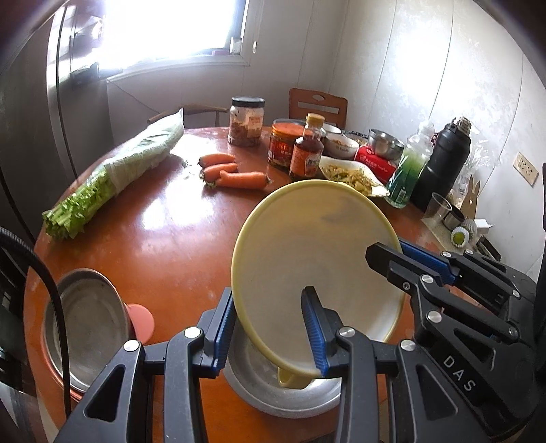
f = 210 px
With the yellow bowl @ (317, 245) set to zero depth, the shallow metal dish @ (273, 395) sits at 2.4 cm.
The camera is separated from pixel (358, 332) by 7.5 cm.
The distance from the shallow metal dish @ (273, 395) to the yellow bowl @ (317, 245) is 15.4 cm.
